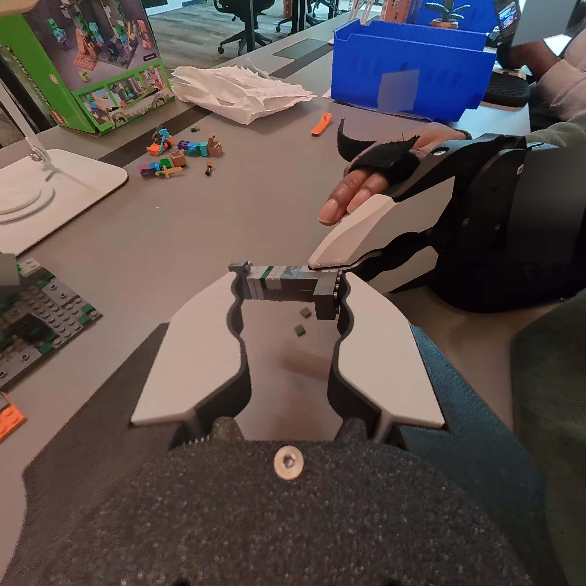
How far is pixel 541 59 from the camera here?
2.082ft

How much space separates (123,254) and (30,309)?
90mm

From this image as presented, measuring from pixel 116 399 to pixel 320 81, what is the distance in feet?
2.583

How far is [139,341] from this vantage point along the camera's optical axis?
0.213 meters

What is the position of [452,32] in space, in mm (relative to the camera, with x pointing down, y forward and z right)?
(-549, 518, 337)

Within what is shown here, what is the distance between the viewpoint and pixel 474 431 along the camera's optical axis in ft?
0.193

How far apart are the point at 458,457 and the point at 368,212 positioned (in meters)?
0.112

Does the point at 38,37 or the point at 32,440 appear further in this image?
the point at 38,37

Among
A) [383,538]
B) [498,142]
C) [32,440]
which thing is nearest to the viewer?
[383,538]

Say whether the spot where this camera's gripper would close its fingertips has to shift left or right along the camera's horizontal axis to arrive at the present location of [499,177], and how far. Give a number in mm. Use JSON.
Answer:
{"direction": "right", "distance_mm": 124}

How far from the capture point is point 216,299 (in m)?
0.103

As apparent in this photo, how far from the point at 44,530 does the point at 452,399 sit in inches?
3.53

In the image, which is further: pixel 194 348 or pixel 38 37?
pixel 38 37

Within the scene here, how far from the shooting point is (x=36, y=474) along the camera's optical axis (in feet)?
0.505

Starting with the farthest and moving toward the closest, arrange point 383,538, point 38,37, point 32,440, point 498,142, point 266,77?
point 266,77 > point 38,37 > point 32,440 > point 498,142 > point 383,538

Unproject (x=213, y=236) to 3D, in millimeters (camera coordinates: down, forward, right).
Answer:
(-66, 286, -93)

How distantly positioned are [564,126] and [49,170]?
61.5cm

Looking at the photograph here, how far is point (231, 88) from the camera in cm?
44.0

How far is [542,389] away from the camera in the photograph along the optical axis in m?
0.179

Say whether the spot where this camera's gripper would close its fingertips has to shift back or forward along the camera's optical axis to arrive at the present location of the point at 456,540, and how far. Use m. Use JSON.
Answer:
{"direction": "back", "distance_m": 0.104}

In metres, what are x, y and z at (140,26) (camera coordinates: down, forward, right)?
(-0.442, 0.408, -0.253)

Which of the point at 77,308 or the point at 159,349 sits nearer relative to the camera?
the point at 159,349

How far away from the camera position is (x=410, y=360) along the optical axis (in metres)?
0.077

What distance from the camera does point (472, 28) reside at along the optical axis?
2.538 feet

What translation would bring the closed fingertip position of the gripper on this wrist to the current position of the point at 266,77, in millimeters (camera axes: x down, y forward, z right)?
(-489, 425, -61)

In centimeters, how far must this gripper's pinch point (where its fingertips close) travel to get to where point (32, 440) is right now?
21.2

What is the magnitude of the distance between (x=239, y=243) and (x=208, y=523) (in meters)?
0.263
